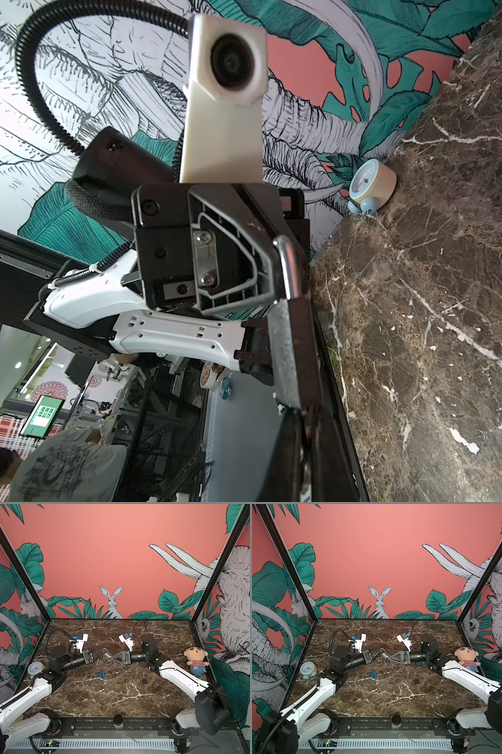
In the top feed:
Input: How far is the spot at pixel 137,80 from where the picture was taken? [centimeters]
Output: 57.4 centimeters
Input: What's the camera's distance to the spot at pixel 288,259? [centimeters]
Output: 9.2 centimeters
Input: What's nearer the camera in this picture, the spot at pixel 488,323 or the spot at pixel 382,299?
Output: the spot at pixel 488,323
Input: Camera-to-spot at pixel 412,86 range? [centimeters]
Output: 55.7 centimeters
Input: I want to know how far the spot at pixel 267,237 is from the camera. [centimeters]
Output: 10.3 centimeters
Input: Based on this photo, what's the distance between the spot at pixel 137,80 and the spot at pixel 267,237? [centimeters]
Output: 58.9 centimeters
